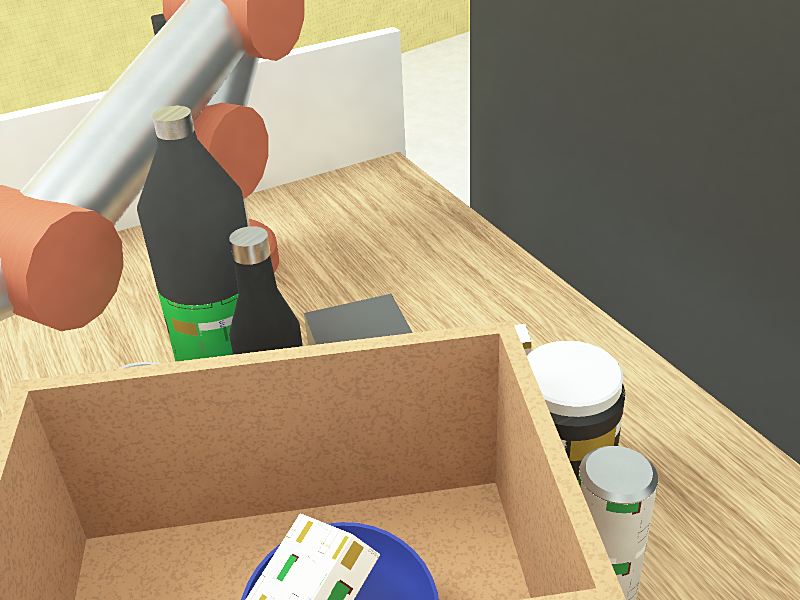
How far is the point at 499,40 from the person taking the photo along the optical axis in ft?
4.038

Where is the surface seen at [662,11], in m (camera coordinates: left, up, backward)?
(-0.283, 0.311, -0.937)

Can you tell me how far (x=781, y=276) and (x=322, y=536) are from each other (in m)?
0.574

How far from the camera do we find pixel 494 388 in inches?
27.62

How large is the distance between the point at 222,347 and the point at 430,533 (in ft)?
0.798

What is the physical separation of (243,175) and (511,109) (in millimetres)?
465

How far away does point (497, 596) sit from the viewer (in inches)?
26.48

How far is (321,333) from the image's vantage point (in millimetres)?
854

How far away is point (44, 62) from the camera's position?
3.026m

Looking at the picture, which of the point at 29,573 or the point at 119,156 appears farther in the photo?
the point at 119,156

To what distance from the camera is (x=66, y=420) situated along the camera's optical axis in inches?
25.98

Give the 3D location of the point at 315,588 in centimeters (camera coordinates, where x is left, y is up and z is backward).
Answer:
(5.5, -18.8, -56.7)

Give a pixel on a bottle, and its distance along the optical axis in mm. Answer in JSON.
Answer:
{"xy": [191, 237], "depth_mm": 705}

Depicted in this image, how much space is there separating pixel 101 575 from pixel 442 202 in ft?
2.184

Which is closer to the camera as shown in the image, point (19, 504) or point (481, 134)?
point (19, 504)

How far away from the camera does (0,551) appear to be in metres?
0.555

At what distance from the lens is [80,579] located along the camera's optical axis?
2.307ft

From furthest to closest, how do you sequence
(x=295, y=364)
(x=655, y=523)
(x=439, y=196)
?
(x=439, y=196)
(x=655, y=523)
(x=295, y=364)
